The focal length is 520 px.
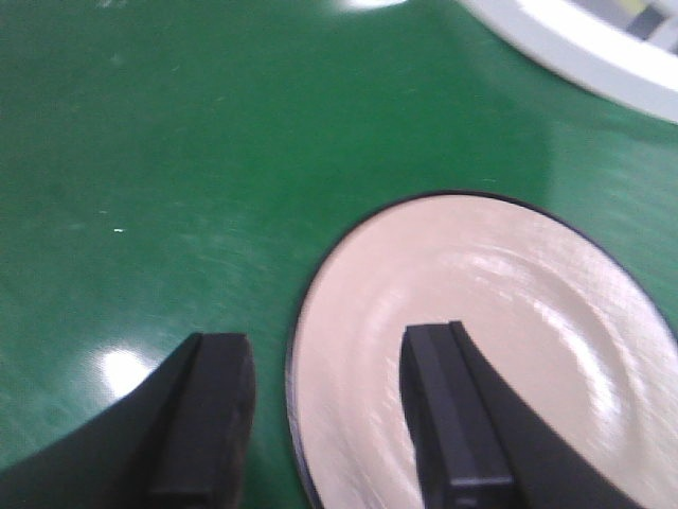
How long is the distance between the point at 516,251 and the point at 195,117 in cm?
23.1

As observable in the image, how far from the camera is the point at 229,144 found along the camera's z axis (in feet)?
1.180

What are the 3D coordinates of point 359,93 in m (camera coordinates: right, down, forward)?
(0.025, -0.107, 0.404)

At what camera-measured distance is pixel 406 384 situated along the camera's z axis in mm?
106

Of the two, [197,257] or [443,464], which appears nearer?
[443,464]

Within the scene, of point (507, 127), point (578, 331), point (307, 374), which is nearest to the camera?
point (307, 374)

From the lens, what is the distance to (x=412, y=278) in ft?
0.997

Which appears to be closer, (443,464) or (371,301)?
(443,464)

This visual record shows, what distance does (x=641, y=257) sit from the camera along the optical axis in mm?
383

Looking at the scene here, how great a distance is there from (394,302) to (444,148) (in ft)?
0.489

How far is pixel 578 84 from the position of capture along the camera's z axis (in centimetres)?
43.4

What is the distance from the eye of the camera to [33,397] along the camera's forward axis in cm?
26.8

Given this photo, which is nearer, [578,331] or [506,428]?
[506,428]

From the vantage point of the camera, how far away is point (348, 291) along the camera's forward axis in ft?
0.936

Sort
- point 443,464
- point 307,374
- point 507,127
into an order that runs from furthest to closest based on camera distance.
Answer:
1. point 507,127
2. point 307,374
3. point 443,464

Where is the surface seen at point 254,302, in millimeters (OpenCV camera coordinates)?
(-43, 42, 312)

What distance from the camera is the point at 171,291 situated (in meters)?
0.306

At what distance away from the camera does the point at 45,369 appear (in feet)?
0.901

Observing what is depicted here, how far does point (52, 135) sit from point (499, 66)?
348 mm

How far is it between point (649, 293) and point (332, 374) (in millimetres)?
248

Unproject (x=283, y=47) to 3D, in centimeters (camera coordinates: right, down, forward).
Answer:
(-3.4, -14.5, 41.2)

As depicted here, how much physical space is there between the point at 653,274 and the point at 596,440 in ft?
0.504

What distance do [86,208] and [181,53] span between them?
0.467 ft
